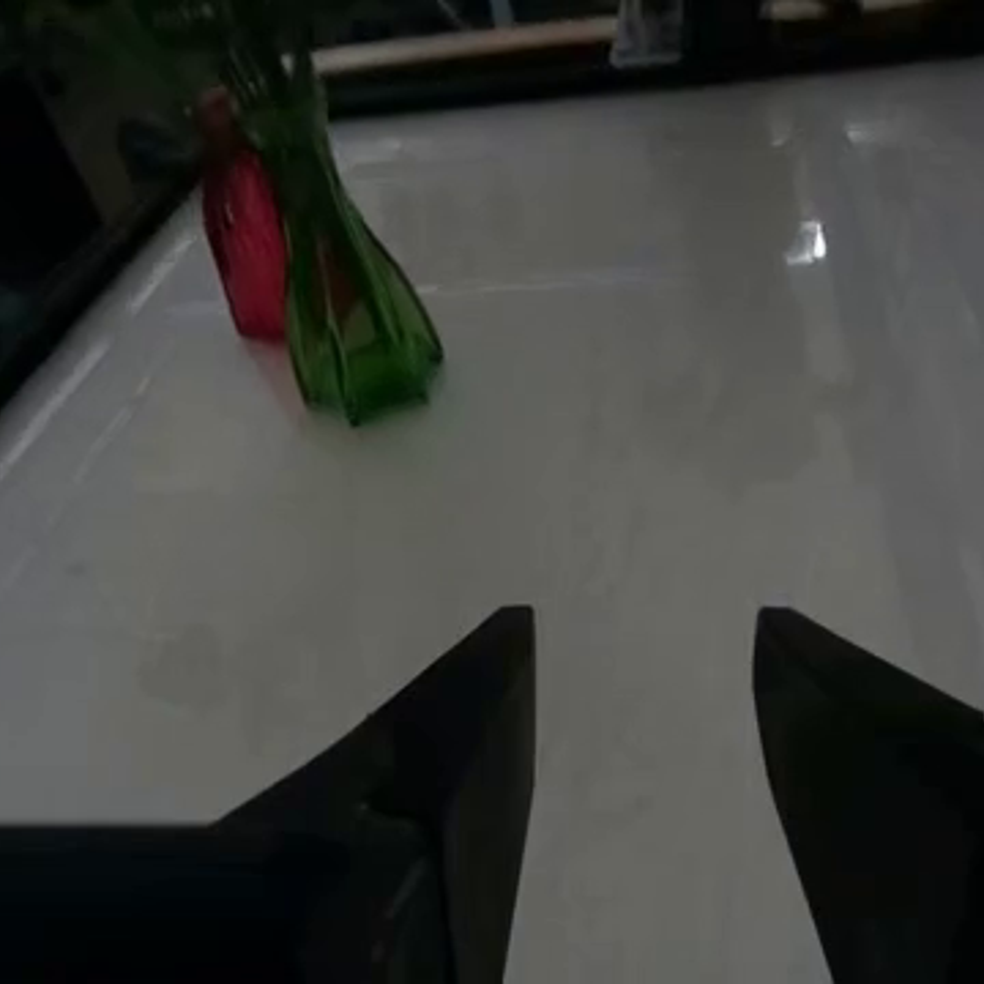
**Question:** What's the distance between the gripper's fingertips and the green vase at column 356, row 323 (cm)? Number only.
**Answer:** 27.8

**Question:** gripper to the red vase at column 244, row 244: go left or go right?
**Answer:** left

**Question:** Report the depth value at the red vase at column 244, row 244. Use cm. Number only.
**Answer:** 39.4

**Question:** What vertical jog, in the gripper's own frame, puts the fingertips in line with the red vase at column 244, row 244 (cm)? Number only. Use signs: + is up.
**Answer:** 2.8

